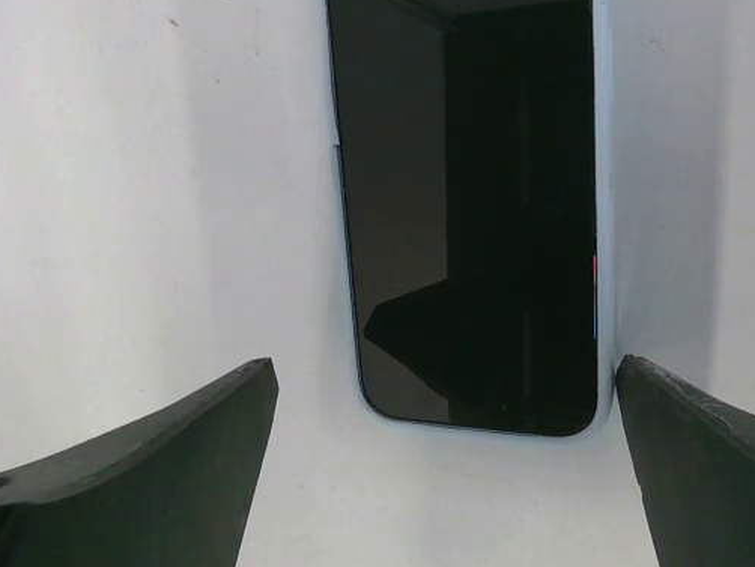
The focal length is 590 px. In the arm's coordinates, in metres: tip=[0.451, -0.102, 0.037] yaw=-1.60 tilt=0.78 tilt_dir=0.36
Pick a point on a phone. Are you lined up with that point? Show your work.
Phone: at (463, 68)
Spot straight below the gripper: (457, 359)
Error right in the picture ≈ 0.003 m
Error up in the picture ≈ 0.073 m
Picture right, in the arm's axes = (cos(yaw), sin(yaw)) = (cos(-1.60), sin(-1.60)) = (-0.029, -1.000)
Picture up, in the arm's axes = (-sin(yaw), cos(yaw)) = (1.000, -0.029)
Move = error right · picture right + error up · picture up = 0.003 · (-0.029, -1.000) + 0.073 · (1.000, -0.029) = (0.073, -0.005) m
New position = tip + move = (0.451, -0.102) + (0.073, -0.005) = (0.524, -0.107) m
Length of the move = √(0.073² + (-0.005)²) = 0.073 m
Lined up (within 0.02 m)? 0.073 ≥ 0.02, so no
